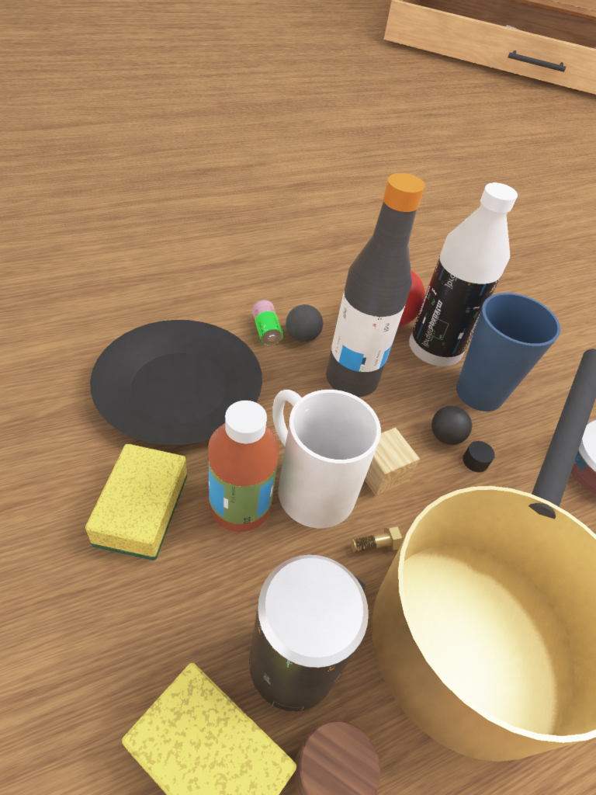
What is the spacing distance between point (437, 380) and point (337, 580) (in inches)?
13.66

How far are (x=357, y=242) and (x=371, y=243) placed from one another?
320mm

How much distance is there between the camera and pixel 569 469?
0.442m

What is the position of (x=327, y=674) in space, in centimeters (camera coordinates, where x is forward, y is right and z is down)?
(32.5, 1.7, 16.2)

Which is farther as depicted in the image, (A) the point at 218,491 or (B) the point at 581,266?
(B) the point at 581,266

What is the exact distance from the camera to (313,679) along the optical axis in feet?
1.077

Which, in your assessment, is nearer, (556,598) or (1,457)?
(556,598)

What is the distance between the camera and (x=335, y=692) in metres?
0.409

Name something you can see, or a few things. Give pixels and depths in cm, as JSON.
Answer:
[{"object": "ball", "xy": [304, 323], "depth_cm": 61.4}]

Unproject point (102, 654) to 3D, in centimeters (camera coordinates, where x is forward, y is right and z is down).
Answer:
(40.8, -14.4, 18.9)

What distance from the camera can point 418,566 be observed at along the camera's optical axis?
1.563 feet

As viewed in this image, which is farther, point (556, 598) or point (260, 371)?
point (260, 371)

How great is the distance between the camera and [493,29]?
49.17 inches

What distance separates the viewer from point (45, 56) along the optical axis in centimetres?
108.6

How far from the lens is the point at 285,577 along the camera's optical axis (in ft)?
1.099

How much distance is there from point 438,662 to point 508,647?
0.061 m

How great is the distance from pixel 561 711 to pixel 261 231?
0.645 metres

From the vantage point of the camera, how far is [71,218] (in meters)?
0.751
